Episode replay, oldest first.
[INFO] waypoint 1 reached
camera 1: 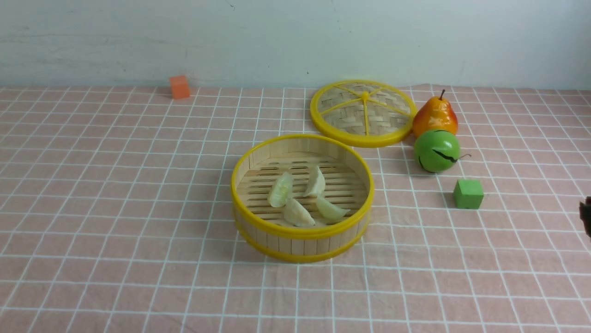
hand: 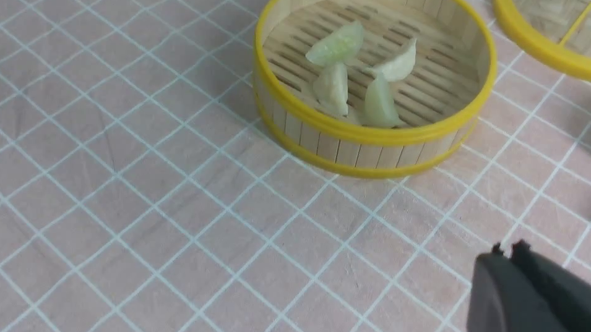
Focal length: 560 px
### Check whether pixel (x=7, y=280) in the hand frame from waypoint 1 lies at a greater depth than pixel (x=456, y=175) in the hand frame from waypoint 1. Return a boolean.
false

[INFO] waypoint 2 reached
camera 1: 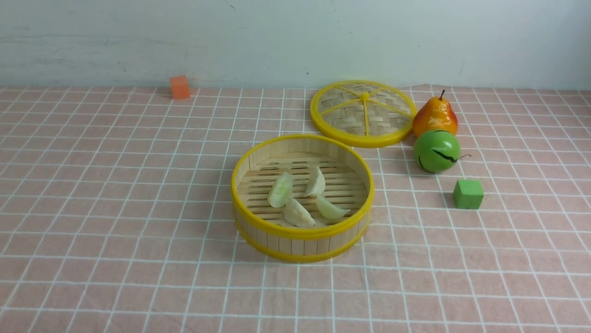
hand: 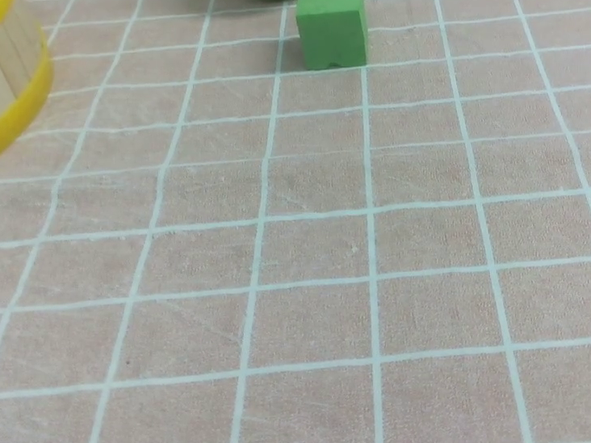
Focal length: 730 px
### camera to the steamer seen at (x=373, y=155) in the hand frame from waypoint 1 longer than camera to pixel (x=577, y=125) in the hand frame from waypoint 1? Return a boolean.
false

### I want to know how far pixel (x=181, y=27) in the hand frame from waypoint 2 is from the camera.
459 millimetres

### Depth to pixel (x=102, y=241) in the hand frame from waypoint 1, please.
456 millimetres

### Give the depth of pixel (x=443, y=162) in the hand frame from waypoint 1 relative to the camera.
510 millimetres

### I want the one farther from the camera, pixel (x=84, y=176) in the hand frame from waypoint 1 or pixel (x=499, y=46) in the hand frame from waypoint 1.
pixel (x=499, y=46) in the hand frame from waypoint 1

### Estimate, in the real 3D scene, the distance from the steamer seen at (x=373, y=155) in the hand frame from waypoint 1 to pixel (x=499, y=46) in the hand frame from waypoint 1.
231 millimetres

